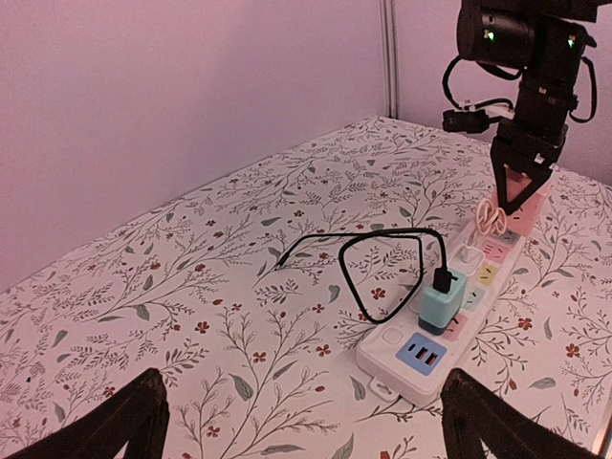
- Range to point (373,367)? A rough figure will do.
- 10 inches.
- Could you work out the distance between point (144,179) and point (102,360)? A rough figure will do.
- 14 inches.
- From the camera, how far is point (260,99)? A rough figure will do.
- 25 inches.
